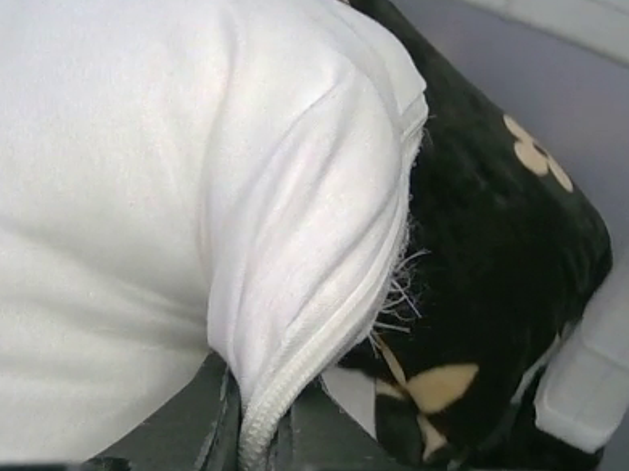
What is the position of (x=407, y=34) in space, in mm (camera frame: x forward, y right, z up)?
(706, 101, 218)

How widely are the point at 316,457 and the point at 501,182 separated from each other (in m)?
0.574

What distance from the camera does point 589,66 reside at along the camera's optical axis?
694 millimetres

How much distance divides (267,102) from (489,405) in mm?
488

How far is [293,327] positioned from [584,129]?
2.290 feet

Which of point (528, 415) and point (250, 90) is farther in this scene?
point (528, 415)

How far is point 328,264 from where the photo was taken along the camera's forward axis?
117 millimetres

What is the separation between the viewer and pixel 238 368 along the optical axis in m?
0.108

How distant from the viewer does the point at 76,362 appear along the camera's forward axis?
0.134m

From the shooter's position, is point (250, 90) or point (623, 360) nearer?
point (250, 90)

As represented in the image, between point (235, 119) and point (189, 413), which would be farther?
point (235, 119)

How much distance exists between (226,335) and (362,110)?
0.189 ft

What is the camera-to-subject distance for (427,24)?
787 mm

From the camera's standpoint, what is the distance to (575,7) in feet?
1.025

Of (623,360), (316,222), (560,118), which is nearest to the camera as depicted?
(316,222)

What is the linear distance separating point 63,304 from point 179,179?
0.038 metres

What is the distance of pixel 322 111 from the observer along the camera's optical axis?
135mm

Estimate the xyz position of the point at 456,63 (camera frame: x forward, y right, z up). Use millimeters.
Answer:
(784, 171, 207)

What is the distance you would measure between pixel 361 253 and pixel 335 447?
0.153 feet

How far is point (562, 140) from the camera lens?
29.14 inches

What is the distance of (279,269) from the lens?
0.116 metres

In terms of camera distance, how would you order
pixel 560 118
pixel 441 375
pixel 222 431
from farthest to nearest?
pixel 560 118, pixel 441 375, pixel 222 431

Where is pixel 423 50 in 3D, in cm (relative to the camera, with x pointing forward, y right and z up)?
(70.4, 11.8, 20.0)
